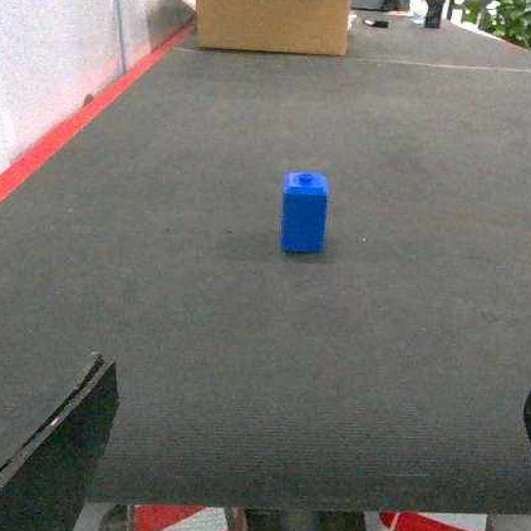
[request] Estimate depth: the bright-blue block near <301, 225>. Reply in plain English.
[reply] It's 53.2 cm away.
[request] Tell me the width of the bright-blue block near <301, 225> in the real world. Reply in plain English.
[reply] It measures about 4.5 cm.
